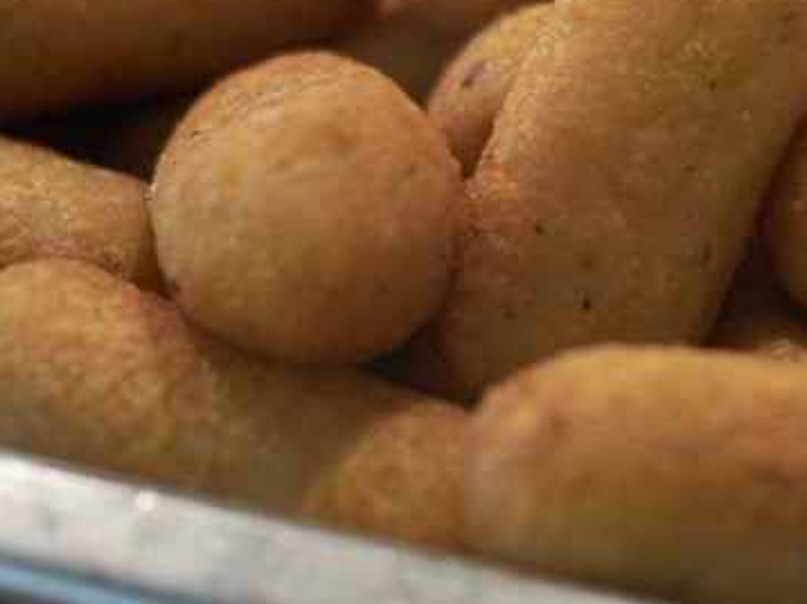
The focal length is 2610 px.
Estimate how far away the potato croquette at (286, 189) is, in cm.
26.7
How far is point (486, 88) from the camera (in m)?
0.297
